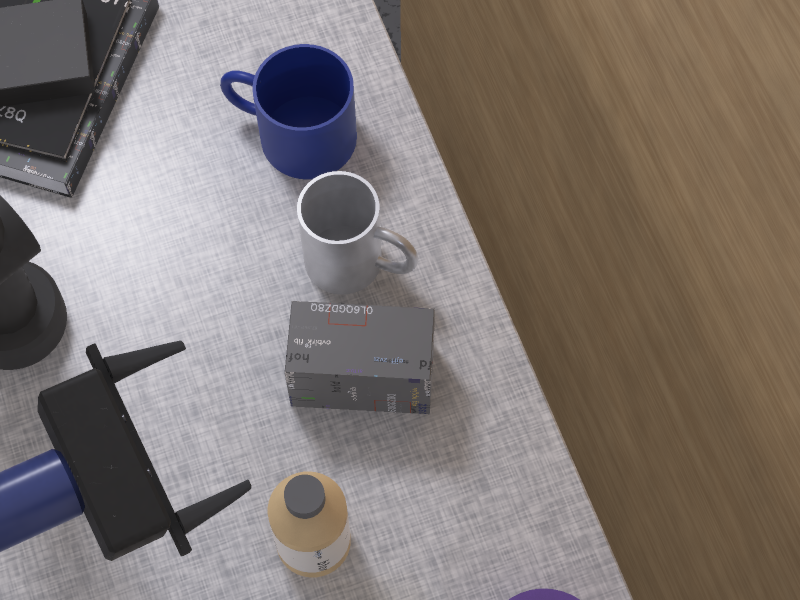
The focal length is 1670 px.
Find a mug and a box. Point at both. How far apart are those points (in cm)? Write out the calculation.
Mug: pixel (301, 101), depth: about 150.2 cm
Box: pixel (360, 357), depth: about 132.1 cm
Offset across the image: about 23.1 cm
Depth offset = 150.2 - 132.1 = 18.1 cm
Total distance = sqrt(offset across the image^2 + depth offset^2) = sqrt(23.1^2 + 18.1^2) = 29.3 cm
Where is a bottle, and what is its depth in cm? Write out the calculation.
Location: (310, 524)
Opposite edges: (271, 529), (348, 519)
Span in pixels = sqrt((348 - 271)^2 + (529 - 519)^2) = 78 px
Physical span: about 5.8 cm
Depth = focal length * physical span / span in pixels = 1670 * 5.8 / 78 = 124.2 cm
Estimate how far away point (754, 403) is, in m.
1.308
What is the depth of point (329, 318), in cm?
133.5
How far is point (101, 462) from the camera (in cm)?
93.3
